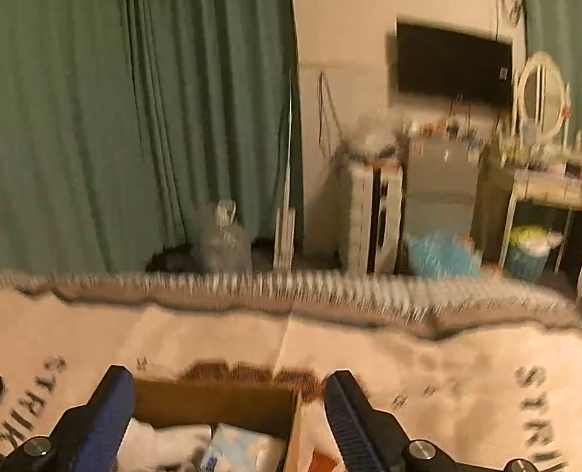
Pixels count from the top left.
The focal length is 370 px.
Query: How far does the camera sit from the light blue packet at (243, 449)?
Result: 1.0 feet
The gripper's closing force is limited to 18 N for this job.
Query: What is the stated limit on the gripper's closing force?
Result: 18 N
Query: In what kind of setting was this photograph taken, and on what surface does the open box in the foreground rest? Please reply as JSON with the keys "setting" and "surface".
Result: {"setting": "bedroom", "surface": "bed with a patterned cover"}
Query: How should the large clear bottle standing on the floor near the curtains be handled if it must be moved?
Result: It should be gripped securely by its neck or handle and kept upright while it is moved slowly.
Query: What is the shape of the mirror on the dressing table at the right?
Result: The mirror is oval.
